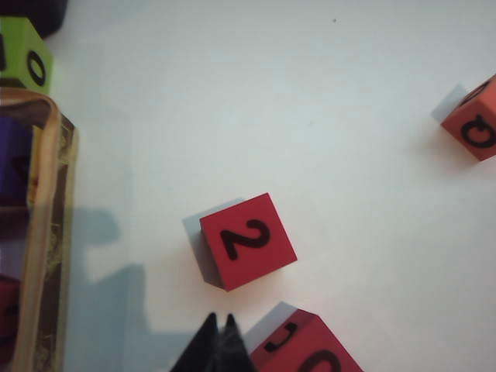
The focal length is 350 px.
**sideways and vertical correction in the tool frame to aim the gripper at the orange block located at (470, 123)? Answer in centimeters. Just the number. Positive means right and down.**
19.8, 2.3

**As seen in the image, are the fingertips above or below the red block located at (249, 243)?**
below

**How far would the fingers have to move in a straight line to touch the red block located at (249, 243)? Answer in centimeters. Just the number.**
13.6

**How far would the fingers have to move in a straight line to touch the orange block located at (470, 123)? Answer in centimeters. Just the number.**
30.9

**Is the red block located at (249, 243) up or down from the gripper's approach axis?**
down

